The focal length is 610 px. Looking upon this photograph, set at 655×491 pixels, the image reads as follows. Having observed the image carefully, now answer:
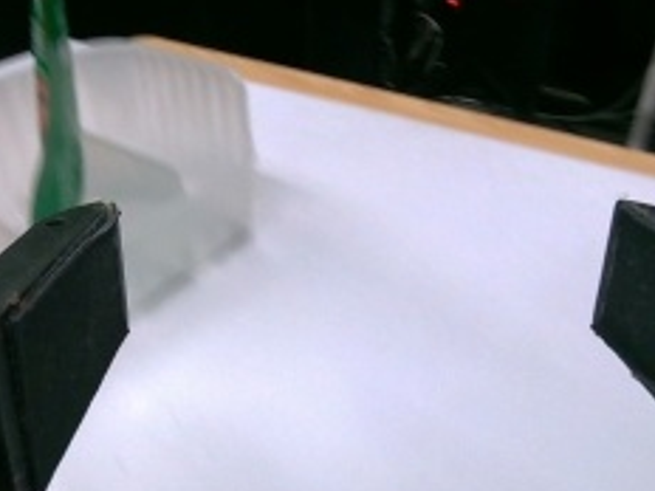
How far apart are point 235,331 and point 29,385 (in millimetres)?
230

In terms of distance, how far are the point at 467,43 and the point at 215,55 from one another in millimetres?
1572

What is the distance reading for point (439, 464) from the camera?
0.792 ft

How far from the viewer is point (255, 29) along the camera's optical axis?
1.591 metres

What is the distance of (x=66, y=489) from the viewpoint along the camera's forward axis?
23.3 cm

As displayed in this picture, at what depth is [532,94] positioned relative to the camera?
1694mm

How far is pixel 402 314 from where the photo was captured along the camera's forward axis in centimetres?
30.8

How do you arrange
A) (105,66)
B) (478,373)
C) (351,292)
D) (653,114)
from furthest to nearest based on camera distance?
(653,114)
(105,66)
(351,292)
(478,373)

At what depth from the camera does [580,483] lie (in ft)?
0.776

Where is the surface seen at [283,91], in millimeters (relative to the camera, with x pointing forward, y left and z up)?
(554, 40, 141)

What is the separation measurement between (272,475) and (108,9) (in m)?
1.460

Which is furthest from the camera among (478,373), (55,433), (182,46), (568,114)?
(568,114)

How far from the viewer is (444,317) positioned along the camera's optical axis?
30.5 cm

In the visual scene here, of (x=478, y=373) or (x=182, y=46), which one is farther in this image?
(x=182, y=46)

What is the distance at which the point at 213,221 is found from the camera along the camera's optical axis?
1.086 feet

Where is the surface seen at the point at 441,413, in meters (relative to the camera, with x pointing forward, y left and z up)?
(0.259, -0.047, -0.069)

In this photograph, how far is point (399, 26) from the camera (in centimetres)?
191.1

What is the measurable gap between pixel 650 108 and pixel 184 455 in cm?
157.6

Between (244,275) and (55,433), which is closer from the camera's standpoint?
(55,433)

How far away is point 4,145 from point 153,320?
144 mm

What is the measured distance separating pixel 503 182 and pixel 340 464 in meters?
0.237

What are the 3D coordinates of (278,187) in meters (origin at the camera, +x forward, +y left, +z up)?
(0.409, 0.033, 0.039)

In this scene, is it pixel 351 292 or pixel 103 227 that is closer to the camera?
pixel 103 227
